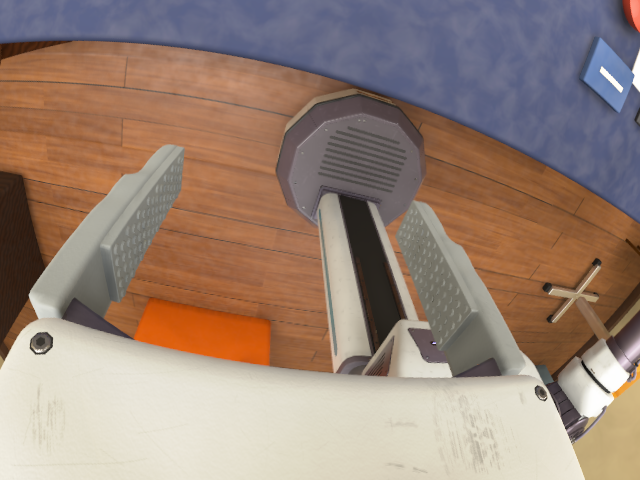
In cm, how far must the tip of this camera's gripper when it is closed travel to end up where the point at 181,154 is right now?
5.4

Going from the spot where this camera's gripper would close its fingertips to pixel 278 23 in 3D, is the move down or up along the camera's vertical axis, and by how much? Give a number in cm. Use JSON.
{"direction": "up", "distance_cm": 27.9}

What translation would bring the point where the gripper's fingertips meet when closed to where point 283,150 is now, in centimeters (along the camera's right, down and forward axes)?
(-11.3, -28.1, 92.7)

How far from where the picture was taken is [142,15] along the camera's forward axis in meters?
0.348

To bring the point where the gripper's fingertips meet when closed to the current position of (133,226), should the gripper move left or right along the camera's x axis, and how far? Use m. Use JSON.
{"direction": "left", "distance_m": 0.045}

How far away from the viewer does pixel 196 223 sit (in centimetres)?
144.7

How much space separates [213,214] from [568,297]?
244.1 cm

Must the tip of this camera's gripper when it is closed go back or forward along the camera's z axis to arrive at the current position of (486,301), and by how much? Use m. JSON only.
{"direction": "back", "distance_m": 0.046}

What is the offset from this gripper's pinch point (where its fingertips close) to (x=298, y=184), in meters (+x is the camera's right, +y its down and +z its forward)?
(-0.062, -0.166, 0.944)

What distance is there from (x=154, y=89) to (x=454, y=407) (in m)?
1.359

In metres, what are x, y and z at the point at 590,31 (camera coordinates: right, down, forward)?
(0.495, -0.381, 0.365)

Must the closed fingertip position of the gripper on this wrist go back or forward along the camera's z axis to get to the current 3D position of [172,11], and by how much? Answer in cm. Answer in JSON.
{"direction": "forward", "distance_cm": 20.9}

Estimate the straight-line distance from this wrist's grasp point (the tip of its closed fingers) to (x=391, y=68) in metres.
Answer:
0.386

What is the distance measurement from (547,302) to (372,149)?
1.999m

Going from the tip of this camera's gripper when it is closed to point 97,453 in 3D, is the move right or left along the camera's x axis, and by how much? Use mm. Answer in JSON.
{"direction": "left", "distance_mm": 17}

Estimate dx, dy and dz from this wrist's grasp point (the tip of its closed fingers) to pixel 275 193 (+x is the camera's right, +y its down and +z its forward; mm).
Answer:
(-181, -178, 1240)

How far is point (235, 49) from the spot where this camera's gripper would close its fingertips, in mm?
375

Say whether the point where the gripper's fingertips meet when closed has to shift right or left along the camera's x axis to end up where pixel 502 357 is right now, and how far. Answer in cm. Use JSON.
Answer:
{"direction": "right", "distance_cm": 6.2}

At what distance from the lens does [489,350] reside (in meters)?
0.086

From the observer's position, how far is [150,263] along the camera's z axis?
157.1 centimetres
